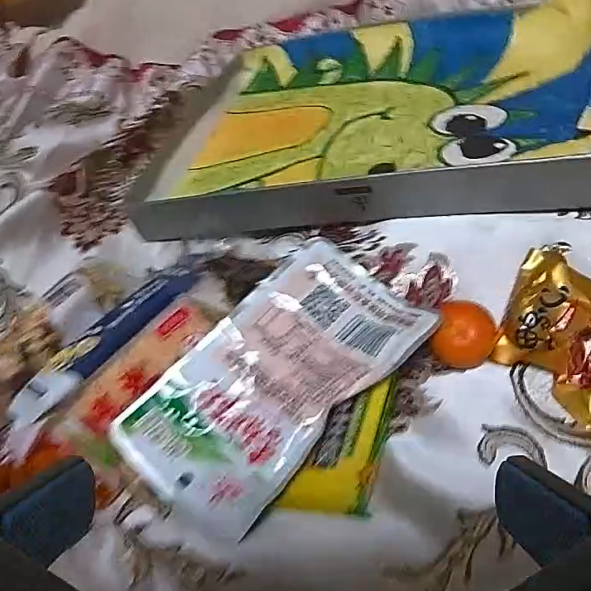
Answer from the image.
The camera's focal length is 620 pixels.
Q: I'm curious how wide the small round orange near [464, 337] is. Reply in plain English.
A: The true width of the small round orange near [464, 337] is 1.1 inches.
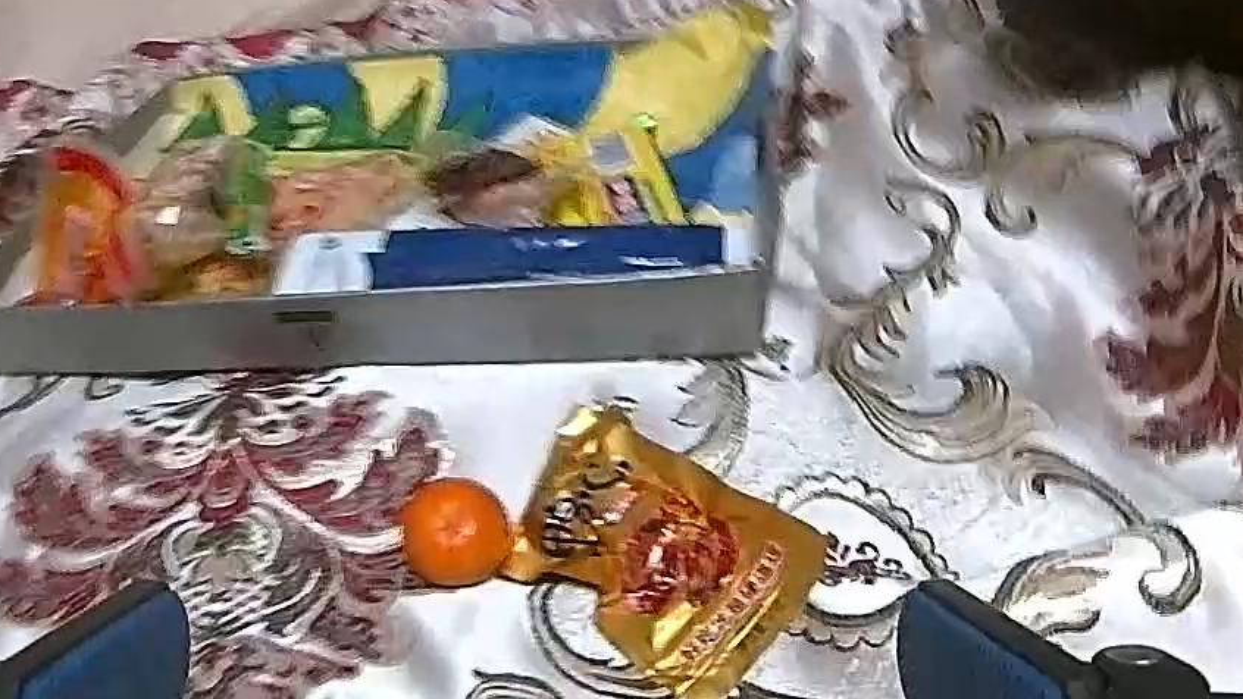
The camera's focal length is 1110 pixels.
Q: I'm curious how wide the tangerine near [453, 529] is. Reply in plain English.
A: The true width of the tangerine near [453, 529] is 1.3 inches.
